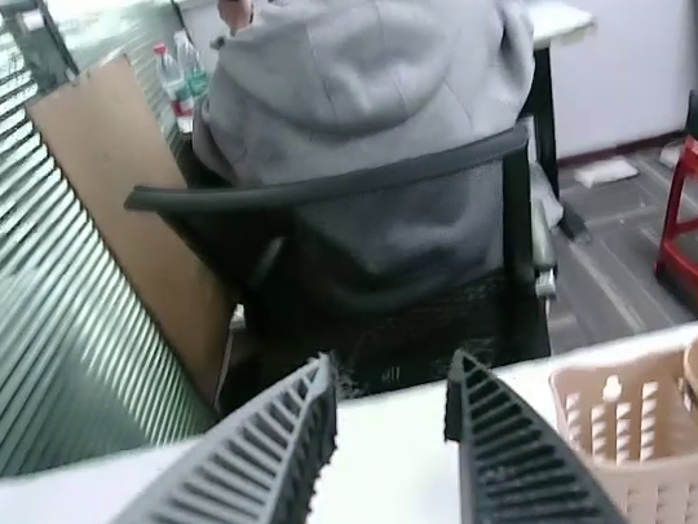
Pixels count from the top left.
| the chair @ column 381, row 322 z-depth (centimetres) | 80.2 |
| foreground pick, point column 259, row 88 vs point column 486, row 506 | point column 486, row 506 |
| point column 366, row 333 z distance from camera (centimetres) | 81.3 |
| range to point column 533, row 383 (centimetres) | 55.0 |
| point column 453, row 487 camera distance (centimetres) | 48.5 |
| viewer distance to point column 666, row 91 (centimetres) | 224.2 |
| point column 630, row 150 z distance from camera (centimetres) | 234.0 |
